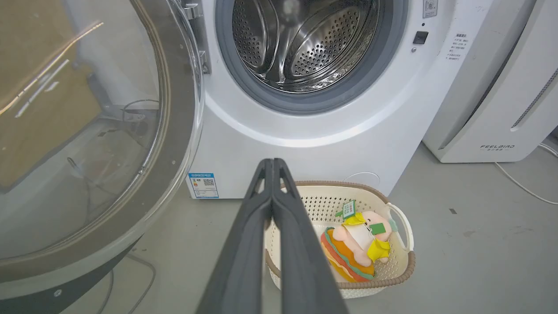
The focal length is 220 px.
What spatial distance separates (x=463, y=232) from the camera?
623 millimetres

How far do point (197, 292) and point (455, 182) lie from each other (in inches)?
35.48

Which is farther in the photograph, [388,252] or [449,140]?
[449,140]

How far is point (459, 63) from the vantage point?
0.400m

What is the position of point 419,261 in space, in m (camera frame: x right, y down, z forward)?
(0.363, 0.271, 0.555)

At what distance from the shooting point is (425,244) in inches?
23.27

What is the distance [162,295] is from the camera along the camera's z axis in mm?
479

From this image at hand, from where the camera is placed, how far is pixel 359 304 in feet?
1.566

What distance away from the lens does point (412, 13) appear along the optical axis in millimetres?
361

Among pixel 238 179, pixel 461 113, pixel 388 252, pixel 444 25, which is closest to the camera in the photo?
pixel 444 25

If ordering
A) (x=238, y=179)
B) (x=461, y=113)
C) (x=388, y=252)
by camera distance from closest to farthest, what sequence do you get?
(x=388, y=252), (x=238, y=179), (x=461, y=113)

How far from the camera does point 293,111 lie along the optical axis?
479 millimetres

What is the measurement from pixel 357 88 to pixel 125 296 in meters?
0.688

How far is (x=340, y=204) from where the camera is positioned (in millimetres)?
572

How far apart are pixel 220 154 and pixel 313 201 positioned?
0.881 ft

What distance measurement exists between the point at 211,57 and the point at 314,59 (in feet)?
1.315

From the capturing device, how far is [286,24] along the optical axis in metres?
0.676

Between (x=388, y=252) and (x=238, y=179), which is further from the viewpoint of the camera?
(x=238, y=179)

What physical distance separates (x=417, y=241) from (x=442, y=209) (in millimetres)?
174

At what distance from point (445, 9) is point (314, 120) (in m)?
0.301

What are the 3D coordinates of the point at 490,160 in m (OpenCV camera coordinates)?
(0.831, 0.015, 0.822)

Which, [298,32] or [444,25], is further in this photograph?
[298,32]

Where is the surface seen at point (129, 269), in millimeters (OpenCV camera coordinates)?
(-370, 279, 518)
